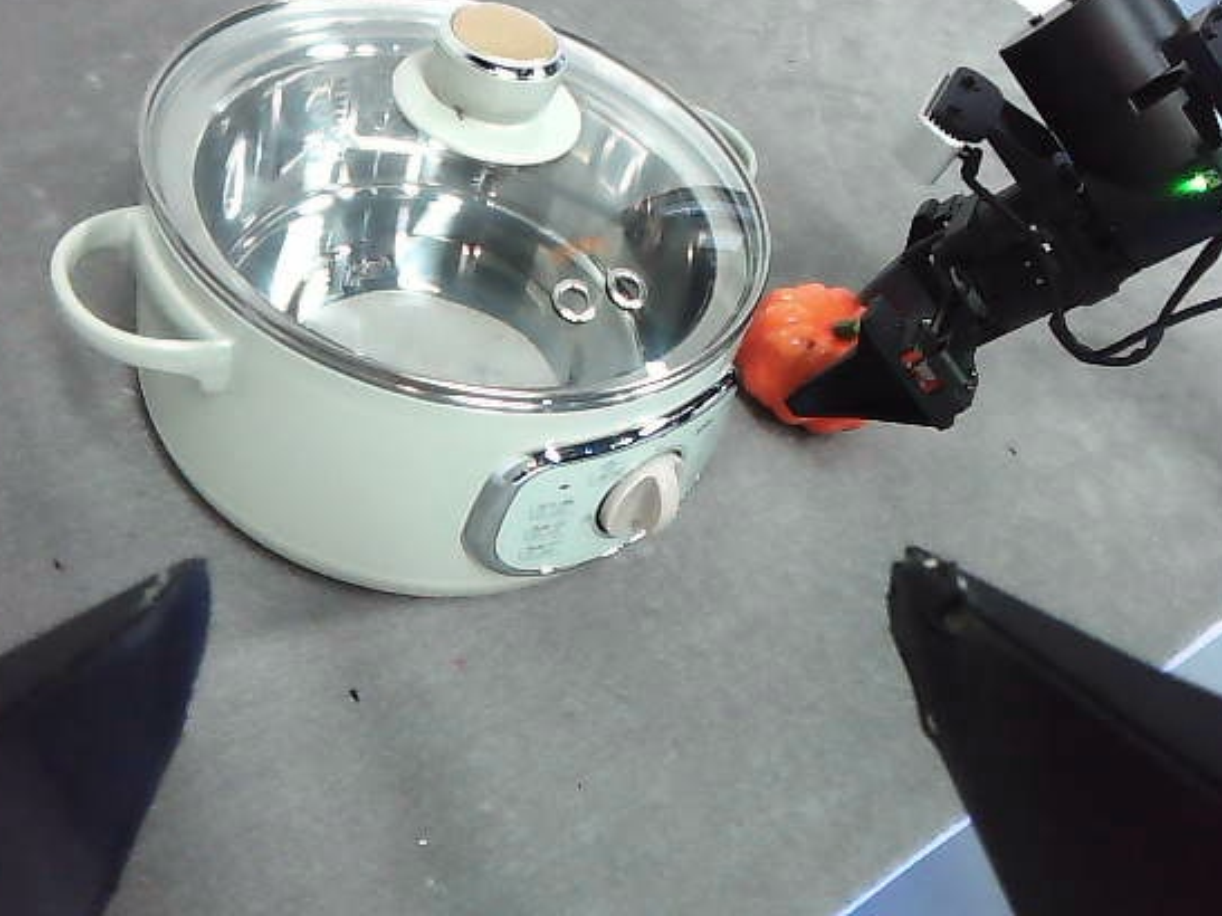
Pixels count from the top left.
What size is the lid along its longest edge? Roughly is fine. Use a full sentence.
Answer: End to end, the lid spans about 24 cm.
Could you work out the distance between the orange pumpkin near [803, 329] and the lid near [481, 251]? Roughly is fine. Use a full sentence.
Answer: The actual distance between the orange pumpkin near [803, 329] and the lid near [481, 251] is close to 17 cm.
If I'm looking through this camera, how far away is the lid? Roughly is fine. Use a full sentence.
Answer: Seen from the camera, the lid lies at a depth of 51 cm.
